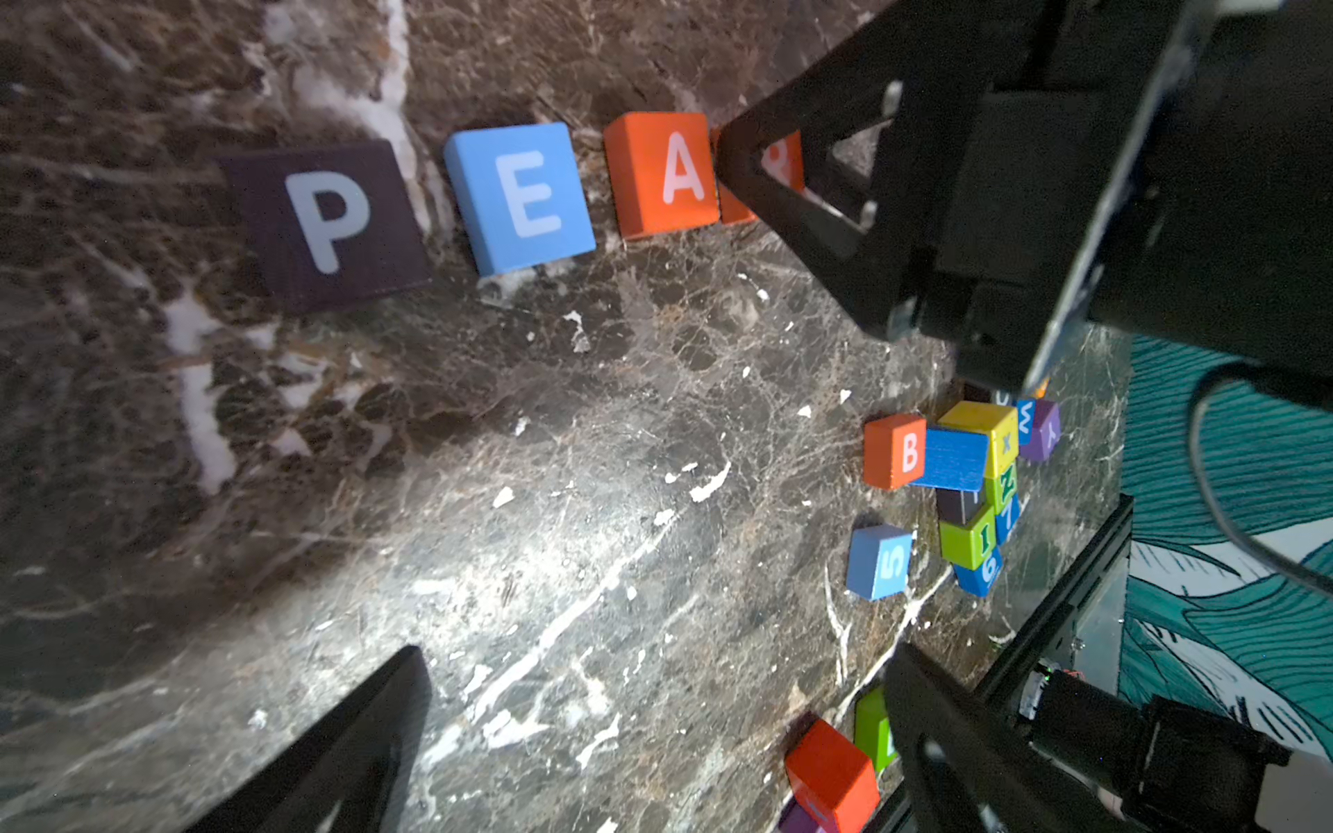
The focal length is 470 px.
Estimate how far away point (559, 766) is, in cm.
15.7
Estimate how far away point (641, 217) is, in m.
0.14
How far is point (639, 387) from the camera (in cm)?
15.8
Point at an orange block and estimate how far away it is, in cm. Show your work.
Pixel: (659, 157)
Opposite edges: (611, 179), (711, 162)
Span in the image = sqrt((711 - 611)^2 + (179 - 162)^2) = 101 px
Physical span ≈ 3.2 cm
Distance from the camera = focal length * physical span / span in the image = 470 * 3.2 / 101 = 14.9 cm
